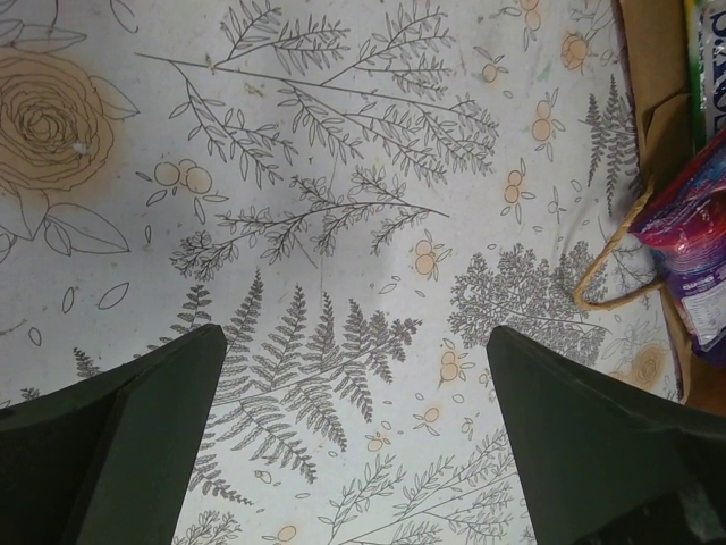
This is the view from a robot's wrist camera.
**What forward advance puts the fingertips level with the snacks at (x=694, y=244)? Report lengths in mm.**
95

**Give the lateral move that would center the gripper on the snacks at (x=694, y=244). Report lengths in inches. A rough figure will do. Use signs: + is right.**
8

